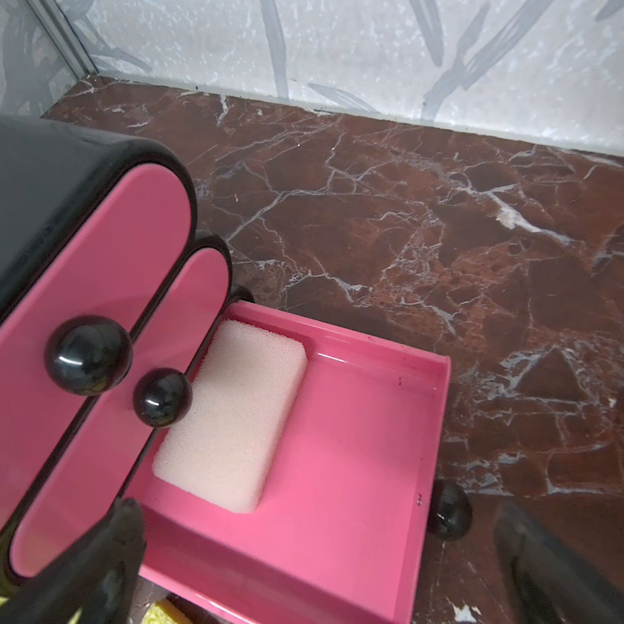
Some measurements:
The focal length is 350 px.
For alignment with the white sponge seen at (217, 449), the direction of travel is left.
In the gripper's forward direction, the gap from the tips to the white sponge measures 10.7 cm.
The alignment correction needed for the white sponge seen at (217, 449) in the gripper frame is 6.6 cm to the left and 9.0 cm down.
